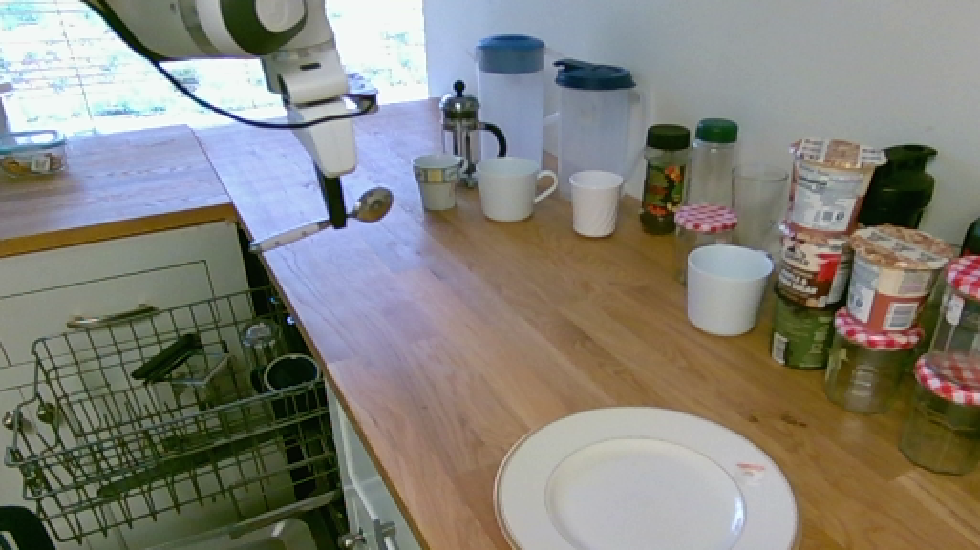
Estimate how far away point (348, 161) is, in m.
0.80
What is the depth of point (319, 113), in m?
0.77
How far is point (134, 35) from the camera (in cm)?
71.3
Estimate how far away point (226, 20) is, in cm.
66.8
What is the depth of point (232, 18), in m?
0.67
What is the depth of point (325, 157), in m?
0.79
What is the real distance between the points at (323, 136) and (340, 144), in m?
0.02
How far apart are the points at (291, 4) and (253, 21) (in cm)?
5.2
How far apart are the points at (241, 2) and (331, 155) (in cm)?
16.6
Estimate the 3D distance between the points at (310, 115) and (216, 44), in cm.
10.7
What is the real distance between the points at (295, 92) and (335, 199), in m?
0.17
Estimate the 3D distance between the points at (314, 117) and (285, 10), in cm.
10.3
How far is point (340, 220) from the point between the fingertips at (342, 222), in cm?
1.1
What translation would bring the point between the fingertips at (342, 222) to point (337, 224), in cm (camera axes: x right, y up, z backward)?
-0.5, -0.5, 1.0
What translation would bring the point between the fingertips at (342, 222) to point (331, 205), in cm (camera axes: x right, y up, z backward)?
-0.6, 1.5, 3.1
